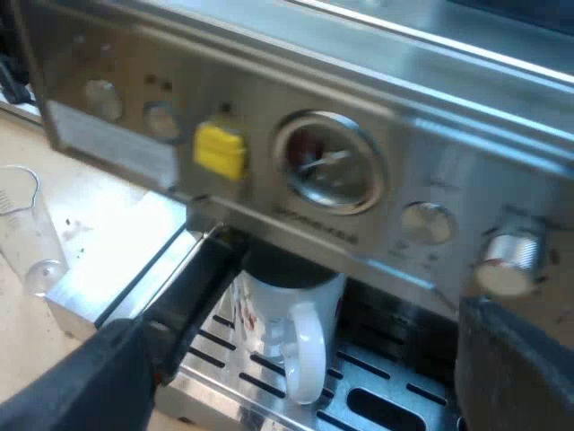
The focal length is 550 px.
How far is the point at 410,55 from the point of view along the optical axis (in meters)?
0.184

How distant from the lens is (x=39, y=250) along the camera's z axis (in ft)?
1.505

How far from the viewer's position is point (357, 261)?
0.238 m

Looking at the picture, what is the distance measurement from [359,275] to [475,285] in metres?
0.050

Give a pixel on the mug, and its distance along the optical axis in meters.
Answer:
(269, 309), 0.343 meters

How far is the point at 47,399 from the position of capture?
73 mm

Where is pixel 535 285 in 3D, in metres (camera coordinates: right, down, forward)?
(0.088, 0.022, 0.202)

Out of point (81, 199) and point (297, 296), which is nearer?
point (297, 296)

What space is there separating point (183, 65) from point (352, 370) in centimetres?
27.4

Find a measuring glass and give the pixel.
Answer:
(27, 229)

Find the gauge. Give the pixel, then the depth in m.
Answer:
(326, 162), 0.210 m

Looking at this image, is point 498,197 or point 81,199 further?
point 81,199

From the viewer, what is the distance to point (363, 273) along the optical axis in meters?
0.242

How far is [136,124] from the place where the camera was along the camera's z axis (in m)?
0.236

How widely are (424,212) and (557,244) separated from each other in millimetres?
45

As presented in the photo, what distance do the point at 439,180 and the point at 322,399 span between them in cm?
24.3

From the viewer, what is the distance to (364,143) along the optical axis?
193 millimetres

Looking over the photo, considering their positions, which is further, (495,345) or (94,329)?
(94,329)

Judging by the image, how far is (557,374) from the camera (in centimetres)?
7.8

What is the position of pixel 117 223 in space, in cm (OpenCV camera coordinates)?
(-15.9, -0.2, 49.1)
